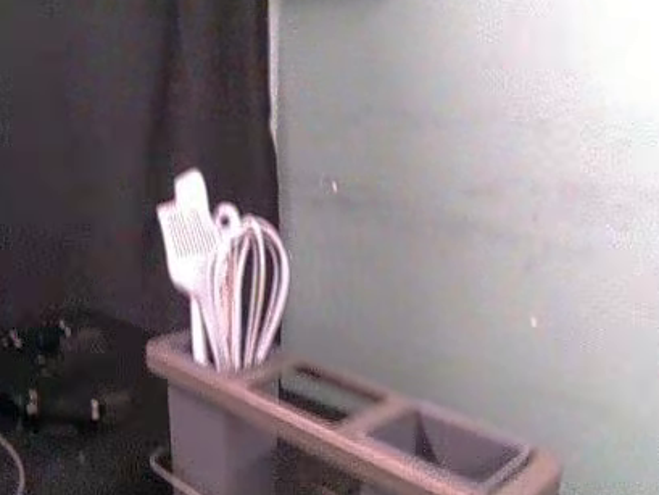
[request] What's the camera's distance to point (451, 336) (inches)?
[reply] Approx. 35.7 inches.
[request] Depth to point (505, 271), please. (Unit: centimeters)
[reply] Approx. 84.5 centimeters.
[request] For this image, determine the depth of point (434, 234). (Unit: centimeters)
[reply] Approx. 89.7 centimeters.
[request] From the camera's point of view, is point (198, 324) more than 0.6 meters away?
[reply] No.
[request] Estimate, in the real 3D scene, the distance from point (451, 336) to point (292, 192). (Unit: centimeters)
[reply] Approx. 34.2 centimeters.
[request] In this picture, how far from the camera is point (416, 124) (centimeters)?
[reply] Approx. 88.7 centimeters.
